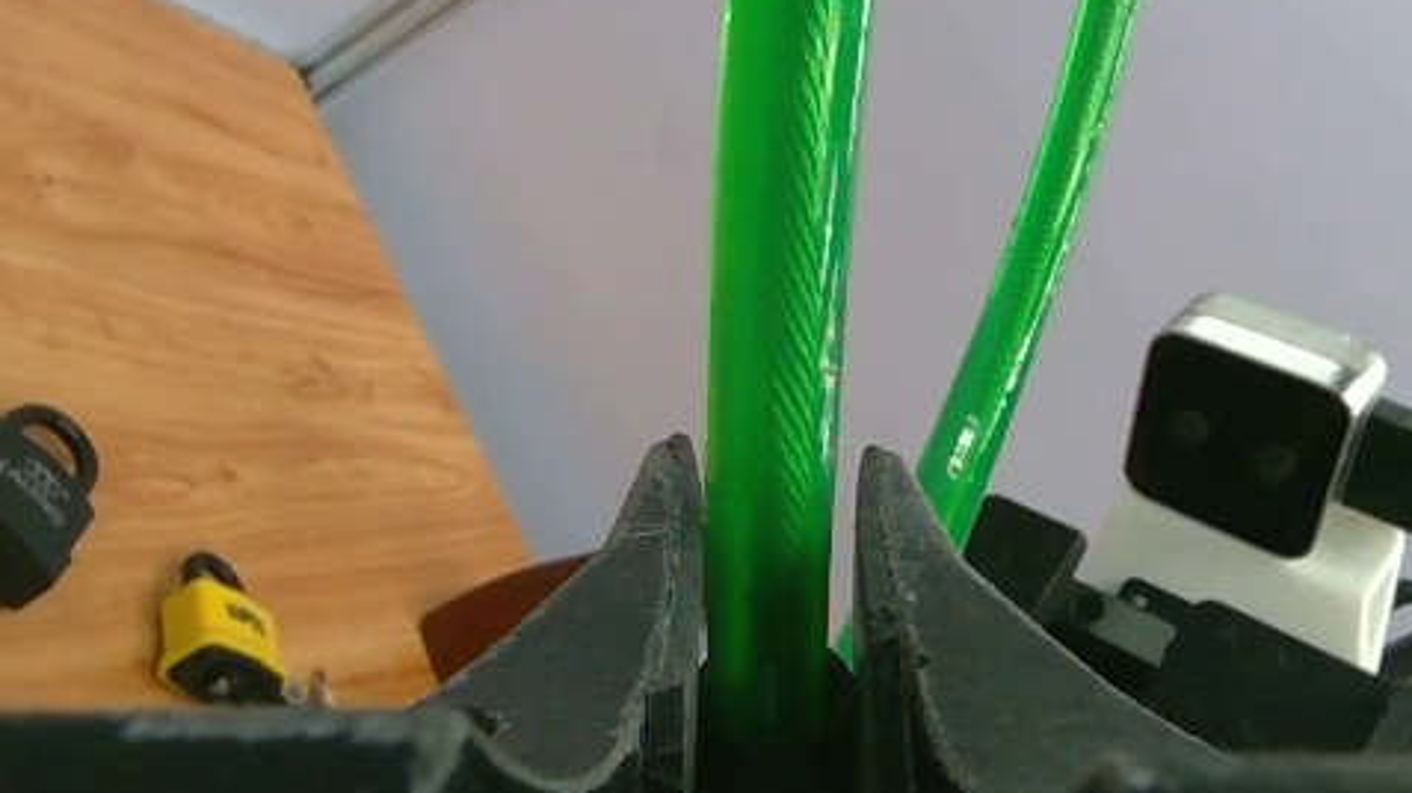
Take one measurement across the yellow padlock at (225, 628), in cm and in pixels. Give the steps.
Real size ≈ 4.3 cm
Endpoints: (158, 628), (276, 628)
Size in the image = 276 - 158 = 118 px
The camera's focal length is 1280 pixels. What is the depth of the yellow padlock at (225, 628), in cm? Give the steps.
Depth = focal length · real size / size in the image = 1280 · 4.3 / 118 = 46.6 cm
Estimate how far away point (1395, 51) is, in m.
0.803
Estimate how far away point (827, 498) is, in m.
0.110
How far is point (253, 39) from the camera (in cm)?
91.0
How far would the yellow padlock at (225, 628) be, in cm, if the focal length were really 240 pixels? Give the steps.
Depth = focal length · real size / size in the image = 240 · 4.3 / 118 = 8.7 cm
